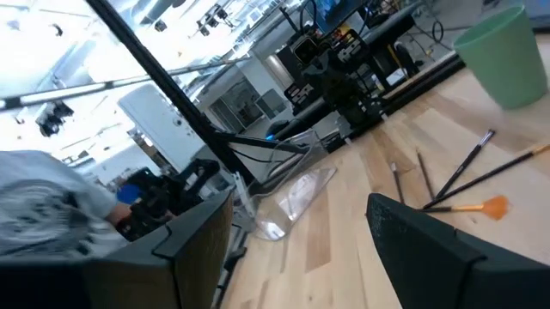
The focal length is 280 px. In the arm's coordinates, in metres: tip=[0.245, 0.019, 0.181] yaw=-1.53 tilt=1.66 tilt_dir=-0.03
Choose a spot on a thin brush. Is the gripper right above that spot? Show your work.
Thin brush: pixel (493, 207)
Spot straight below the gripper: below the image
Gap right in the image: about 0.127 m
Gap up in the image: about 0.173 m
Image right, in the arm's axes = (cos(yaw), sin(yaw)) = (cos(-1.53), sin(-1.53)) = (0.041, -0.999)
Image up, in the arm's axes = (-sin(yaw), cos(yaw)) = (0.999, 0.041)
Move = gap right * image right + gap up * image up = 0.127 * (0.041, -0.999) + 0.173 * (0.999, 0.041) = (0.178, -0.120) m
New position = tip + move = (0.245, 0.019) + (0.178, -0.120) = (0.423, -0.101) m
Length of the move = sqrt(0.178^2 + (-0.120)^2) = 0.215 m
Lined up (within 0.02 m)? 0.215 >= 0.02, so no
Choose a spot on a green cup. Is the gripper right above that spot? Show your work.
Green cup: pixel (495, 47)
Spot straight below the gripper: below the image
Gap right in the image: about 0.279 m
Gap up in the image: about 0.288 m
Image right, in the arm's axes = (cos(yaw), sin(yaw)) = (cos(-1.53), sin(-1.53)) = (0.041, -0.999)
Image up, in the arm's axes = (-sin(yaw), cos(yaw)) = (0.999, 0.041)
Move = gap right * image right + gap up * image up = 0.279 * (0.041, -0.999) + 0.288 * (0.999, 0.041) = (0.299, -0.267) m
New position = tip + move = (0.245, 0.019) + (0.299, -0.267) = (0.544, -0.248) m
Length of the move = sqrt(0.299^2 + (-0.267)^2) = 0.401 m
Lined up (within 0.02 m)? 0.401 >= 0.02, so no
